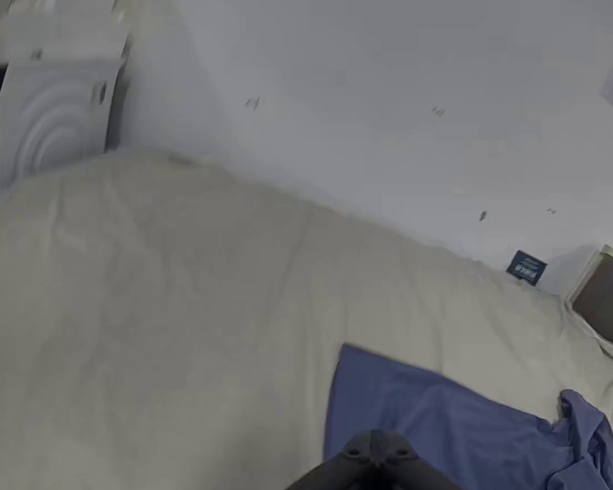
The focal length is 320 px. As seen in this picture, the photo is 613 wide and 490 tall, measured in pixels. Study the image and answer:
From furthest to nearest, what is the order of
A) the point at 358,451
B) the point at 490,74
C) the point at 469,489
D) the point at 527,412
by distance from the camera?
the point at 490,74 → the point at 527,412 → the point at 469,489 → the point at 358,451

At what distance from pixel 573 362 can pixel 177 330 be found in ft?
3.04

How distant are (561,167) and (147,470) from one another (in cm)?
146.7

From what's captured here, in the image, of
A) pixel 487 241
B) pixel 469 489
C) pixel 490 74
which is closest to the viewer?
pixel 469 489

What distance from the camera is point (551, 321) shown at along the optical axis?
780 millimetres

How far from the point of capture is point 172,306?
462mm

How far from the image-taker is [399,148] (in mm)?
1090

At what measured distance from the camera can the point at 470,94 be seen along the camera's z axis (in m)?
0.96

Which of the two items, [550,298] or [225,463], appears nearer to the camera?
[225,463]

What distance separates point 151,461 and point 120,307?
0.25 metres

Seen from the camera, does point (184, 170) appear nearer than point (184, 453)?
No

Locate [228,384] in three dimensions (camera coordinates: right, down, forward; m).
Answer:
(-0.105, 0.167, 0.365)

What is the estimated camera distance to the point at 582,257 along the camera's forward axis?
103.9 cm

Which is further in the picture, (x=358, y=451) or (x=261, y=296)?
(x=261, y=296)

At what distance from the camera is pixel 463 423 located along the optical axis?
14.57 inches

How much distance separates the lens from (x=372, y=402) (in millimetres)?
386

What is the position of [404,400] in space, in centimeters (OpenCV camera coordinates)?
(13.5, 22.2, 39.7)

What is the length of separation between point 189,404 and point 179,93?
1.24 metres

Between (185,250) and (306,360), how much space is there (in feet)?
1.09

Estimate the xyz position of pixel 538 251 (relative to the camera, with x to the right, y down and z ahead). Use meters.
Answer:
(0.970, -0.007, 1.088)

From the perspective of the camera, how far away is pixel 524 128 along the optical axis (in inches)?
37.29

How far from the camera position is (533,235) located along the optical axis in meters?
1.07

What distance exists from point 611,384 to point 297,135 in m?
1.31
